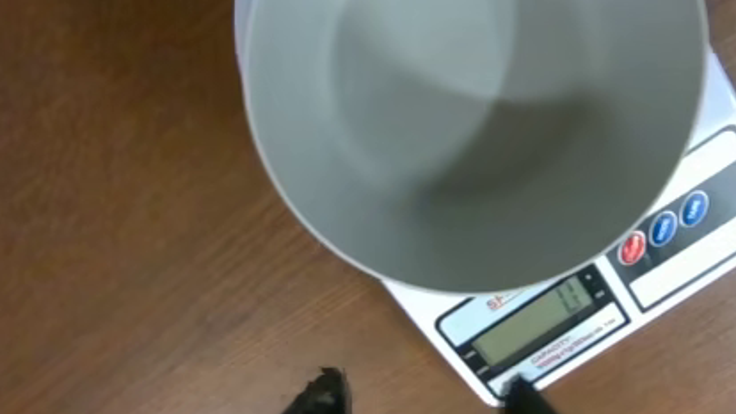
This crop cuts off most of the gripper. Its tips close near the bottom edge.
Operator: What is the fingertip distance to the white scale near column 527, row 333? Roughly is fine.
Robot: 0.16 m.
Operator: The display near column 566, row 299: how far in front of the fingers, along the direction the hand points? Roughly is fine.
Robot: 0.13 m.
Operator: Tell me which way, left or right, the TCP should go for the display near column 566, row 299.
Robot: Right.
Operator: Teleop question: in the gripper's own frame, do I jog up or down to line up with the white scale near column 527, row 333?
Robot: Down.
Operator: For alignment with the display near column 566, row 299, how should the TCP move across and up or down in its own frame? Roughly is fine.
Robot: Right 0.06 m; down 0.07 m.
